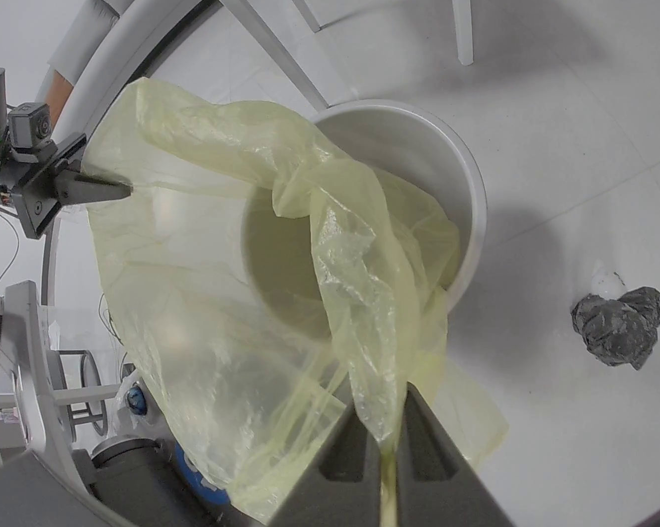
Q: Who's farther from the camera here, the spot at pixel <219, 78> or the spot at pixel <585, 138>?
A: spot at pixel <219, 78>
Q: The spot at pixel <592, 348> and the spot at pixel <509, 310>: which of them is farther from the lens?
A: spot at pixel <509, 310>
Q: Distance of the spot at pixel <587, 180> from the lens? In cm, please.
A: 27.4
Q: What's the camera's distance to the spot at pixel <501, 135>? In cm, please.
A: 35.3
